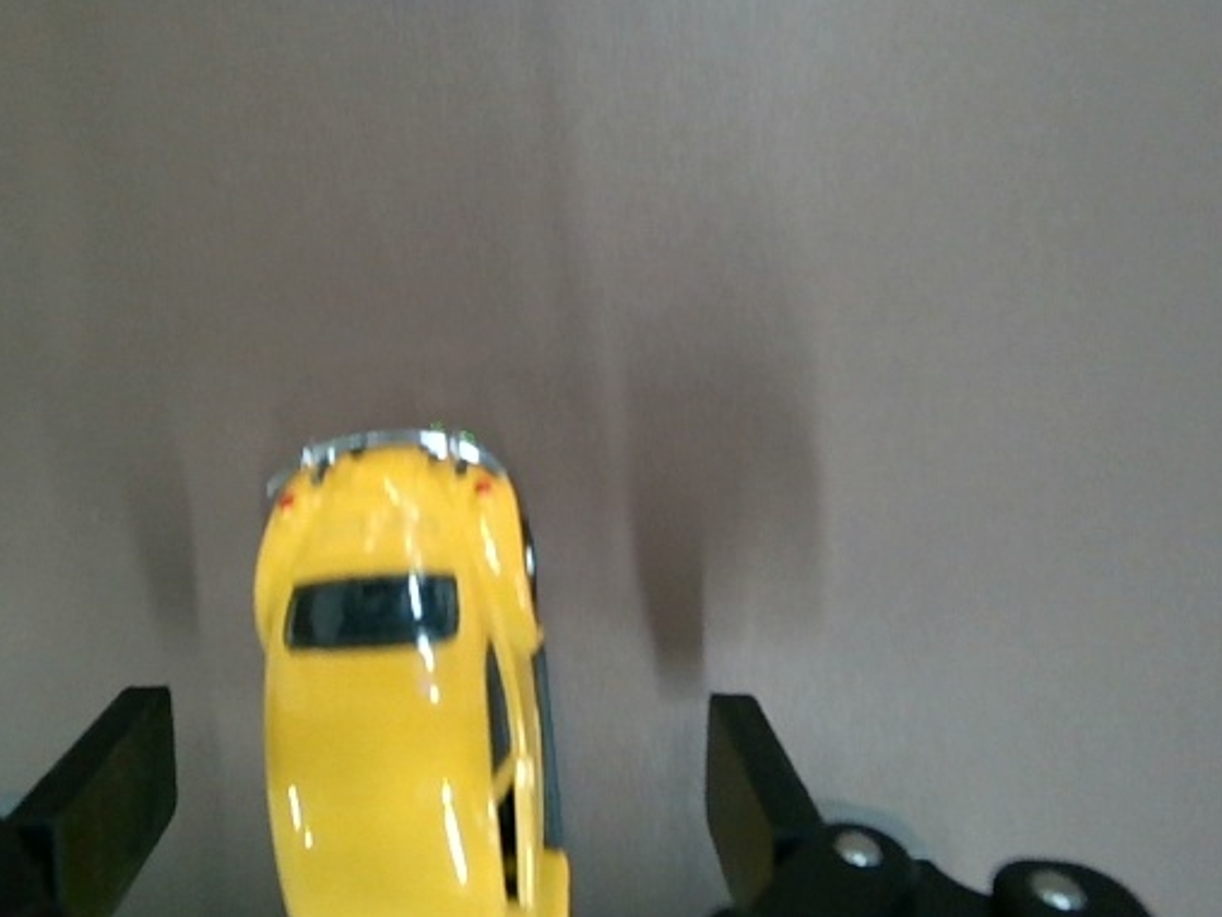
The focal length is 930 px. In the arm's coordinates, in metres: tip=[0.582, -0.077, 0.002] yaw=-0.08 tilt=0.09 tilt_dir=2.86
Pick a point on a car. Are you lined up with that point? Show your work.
Car: pixel (398, 725)
Going straight down, the gripper lands at: (449, 715)
Error right in the image ≈ -0.003 m
Error up in the image ≈ 0.014 m
Image right, in the arm's axes = (cos(yaw), sin(yaw)) = (cos(-0.08), sin(-0.08)) = (0.997, -0.080)
Image up, in the arm's axes = (-sin(yaw), cos(yaw)) = (0.080, 0.997)
Move = error right * image right + error up * image up = -0.003 * (0.997, -0.080) + 0.014 * (0.080, 0.997) = (-0.002, 0.014) m
Target = tip + move = (0.582, -0.077) + (-0.002, 0.014) = (0.580, -0.063) m
Length of the move = sqrt((-0.002)^2 + 0.014^2) = 0.014 m
Lined up (within 0.02 m)? 0.014 < 0.02, so yes
